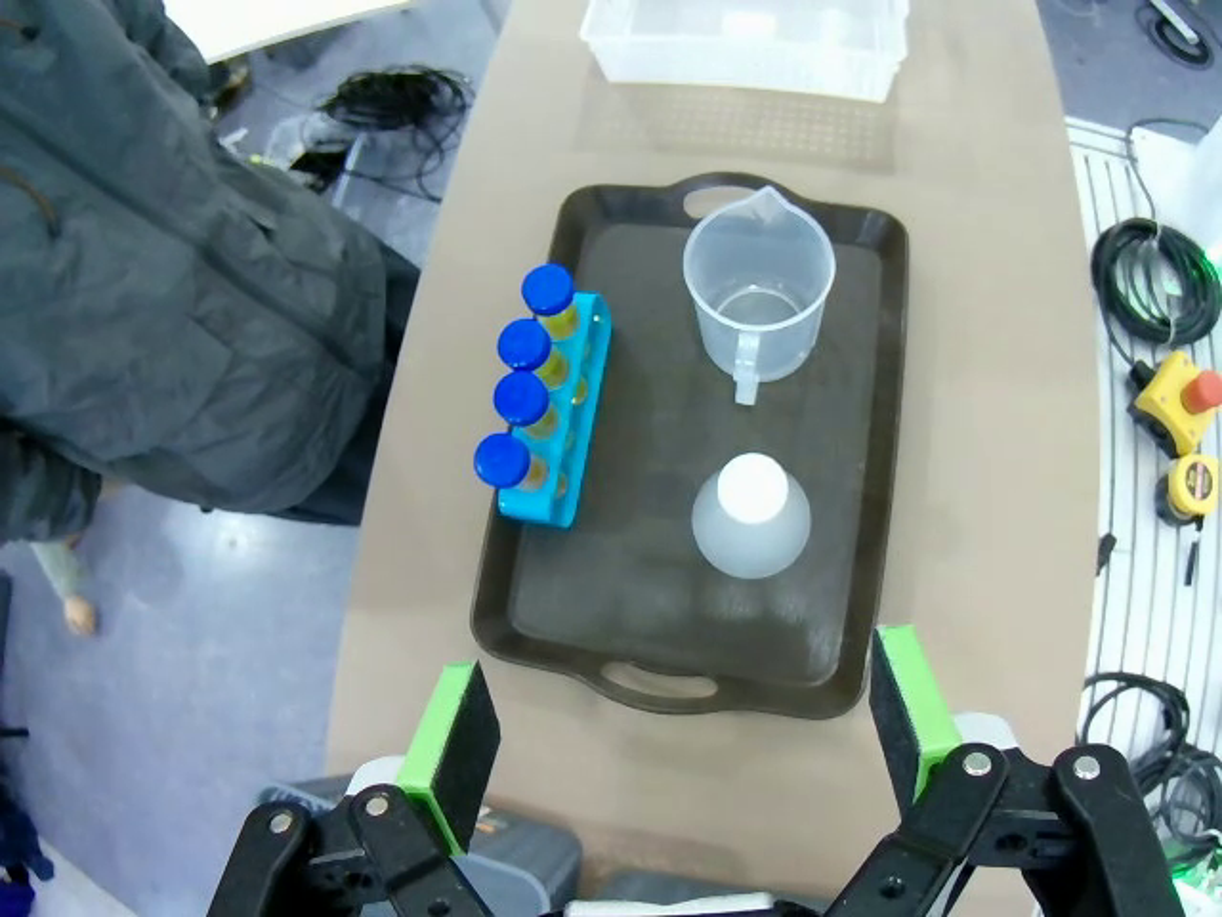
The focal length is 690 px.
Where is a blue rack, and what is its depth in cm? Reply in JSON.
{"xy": [548, 507], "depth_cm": 47.5}
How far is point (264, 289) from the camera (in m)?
0.53
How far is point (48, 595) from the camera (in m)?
1.80
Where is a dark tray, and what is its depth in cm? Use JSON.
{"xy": [596, 597], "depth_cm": 51.1}
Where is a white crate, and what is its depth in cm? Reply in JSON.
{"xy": [791, 46], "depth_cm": 50.6}
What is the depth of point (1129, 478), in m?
0.56
